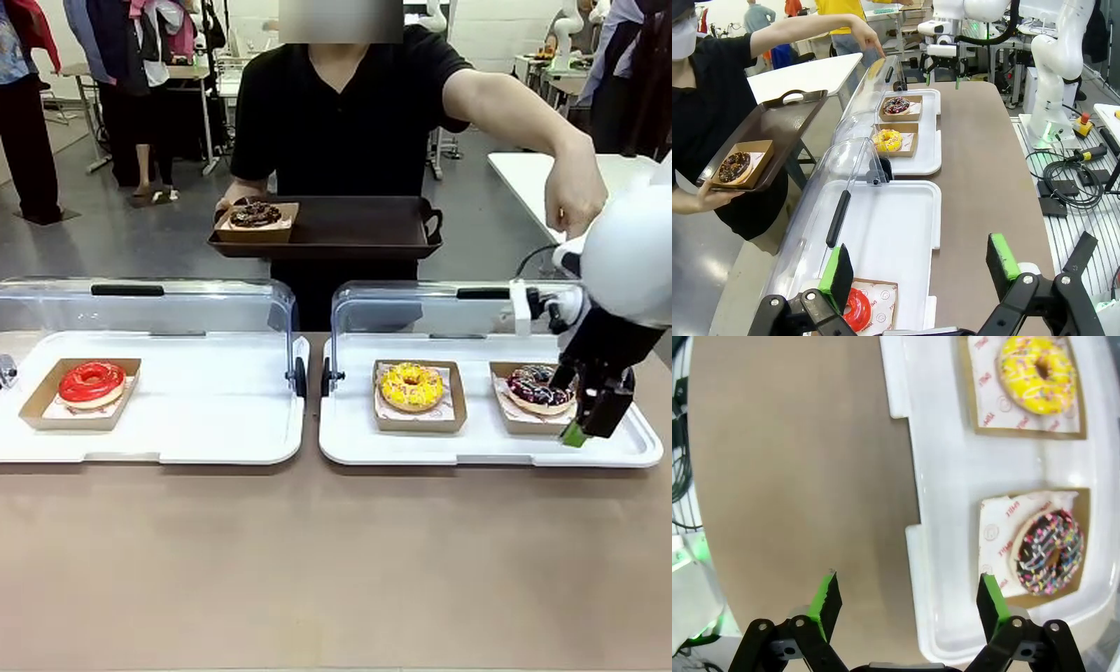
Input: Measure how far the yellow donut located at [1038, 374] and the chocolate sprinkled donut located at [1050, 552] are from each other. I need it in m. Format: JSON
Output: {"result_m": 0.182}
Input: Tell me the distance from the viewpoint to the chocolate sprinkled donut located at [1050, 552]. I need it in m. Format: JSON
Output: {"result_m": 0.227}
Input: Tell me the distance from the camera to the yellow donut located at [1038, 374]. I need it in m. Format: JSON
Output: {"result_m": 0.200}
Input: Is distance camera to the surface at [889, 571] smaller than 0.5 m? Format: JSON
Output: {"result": true}
